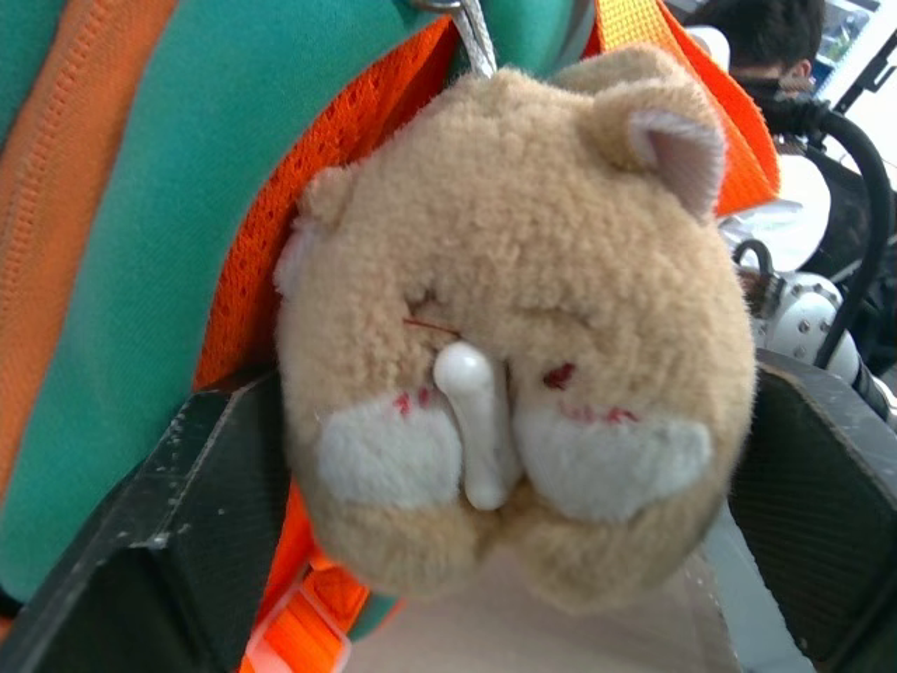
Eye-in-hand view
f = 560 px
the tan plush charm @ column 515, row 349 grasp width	6.1 cm.
